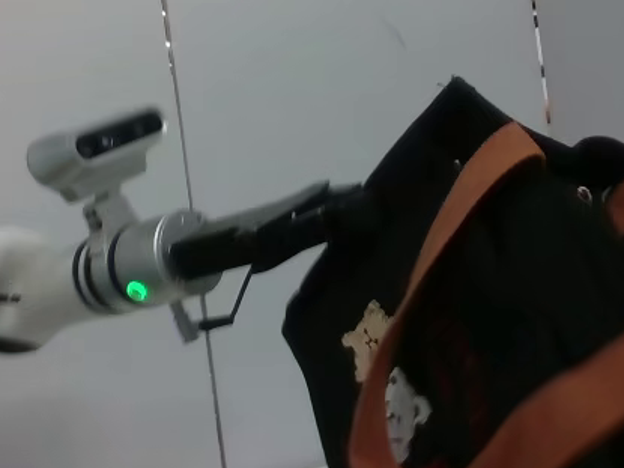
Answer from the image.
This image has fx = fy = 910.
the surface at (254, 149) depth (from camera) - 915 millimetres
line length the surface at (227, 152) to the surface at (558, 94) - 367 millimetres
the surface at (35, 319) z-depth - 615 millimetres
